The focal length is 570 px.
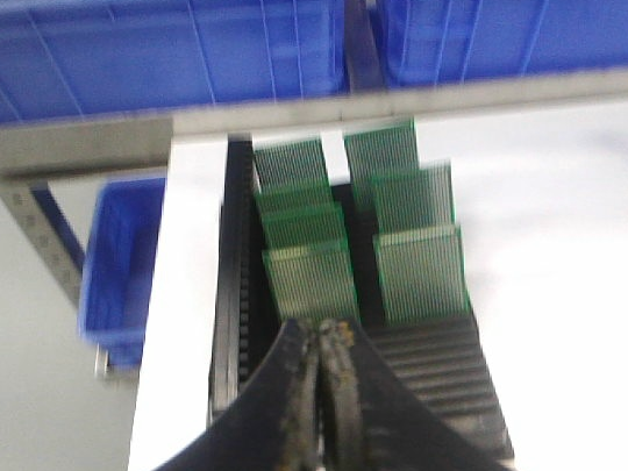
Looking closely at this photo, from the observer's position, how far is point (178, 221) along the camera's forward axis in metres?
0.541

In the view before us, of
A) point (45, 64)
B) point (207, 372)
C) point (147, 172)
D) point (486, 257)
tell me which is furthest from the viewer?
point (147, 172)

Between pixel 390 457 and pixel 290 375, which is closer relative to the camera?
pixel 390 457

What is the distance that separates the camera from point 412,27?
54.6 cm

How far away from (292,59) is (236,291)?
0.939 ft

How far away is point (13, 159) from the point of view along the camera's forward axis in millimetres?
638

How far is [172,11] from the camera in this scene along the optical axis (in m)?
0.504

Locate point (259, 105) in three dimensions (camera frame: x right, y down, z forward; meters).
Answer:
(-0.057, -0.138, 0.602)

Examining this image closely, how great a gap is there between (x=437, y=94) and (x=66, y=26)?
1.203 ft

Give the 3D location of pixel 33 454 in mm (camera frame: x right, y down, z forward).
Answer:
(-550, 428, 1136)

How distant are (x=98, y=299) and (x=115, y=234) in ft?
0.505

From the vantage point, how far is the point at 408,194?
433mm

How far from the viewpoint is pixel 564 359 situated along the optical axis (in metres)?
0.424

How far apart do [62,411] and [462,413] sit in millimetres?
1054

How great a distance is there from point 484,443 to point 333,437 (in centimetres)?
30.0

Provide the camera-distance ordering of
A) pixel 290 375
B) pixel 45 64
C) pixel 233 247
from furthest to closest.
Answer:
pixel 45 64
pixel 233 247
pixel 290 375

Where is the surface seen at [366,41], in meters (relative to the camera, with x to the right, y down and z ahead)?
(0.060, -0.221, 0.648)

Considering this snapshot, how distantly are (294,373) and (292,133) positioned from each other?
1.793 feet

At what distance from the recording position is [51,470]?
1.113m

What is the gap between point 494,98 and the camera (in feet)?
2.022

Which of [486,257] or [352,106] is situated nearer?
[486,257]

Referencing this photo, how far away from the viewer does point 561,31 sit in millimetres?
566

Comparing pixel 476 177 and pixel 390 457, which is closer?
pixel 390 457
